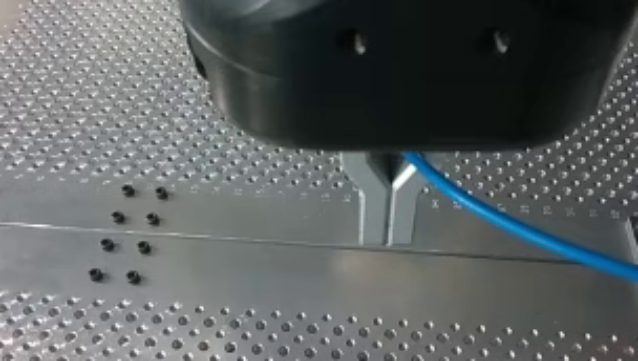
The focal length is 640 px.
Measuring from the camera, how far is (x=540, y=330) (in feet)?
1.591

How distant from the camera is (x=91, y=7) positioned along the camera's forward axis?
2.548ft

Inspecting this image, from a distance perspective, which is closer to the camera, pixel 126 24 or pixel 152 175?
pixel 152 175

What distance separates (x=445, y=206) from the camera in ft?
1.865

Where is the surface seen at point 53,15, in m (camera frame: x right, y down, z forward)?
(-0.309, -0.192, 0.763)

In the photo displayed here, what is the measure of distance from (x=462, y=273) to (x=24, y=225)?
0.375 meters

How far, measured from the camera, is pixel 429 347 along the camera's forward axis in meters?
0.479

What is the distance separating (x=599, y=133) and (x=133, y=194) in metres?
0.454

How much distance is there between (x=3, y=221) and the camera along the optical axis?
55.9cm

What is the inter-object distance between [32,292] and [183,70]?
0.290 meters

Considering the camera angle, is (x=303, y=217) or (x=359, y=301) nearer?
(x=359, y=301)

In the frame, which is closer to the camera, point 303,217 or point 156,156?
point 303,217

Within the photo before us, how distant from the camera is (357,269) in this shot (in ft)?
1.718

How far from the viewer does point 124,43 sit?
730mm

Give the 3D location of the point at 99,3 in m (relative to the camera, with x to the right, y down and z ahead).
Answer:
(-0.262, -0.212, 0.781)

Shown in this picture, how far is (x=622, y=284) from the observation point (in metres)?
0.513

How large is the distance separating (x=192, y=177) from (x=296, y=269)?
14.3cm

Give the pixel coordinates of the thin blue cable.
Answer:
[561,242]
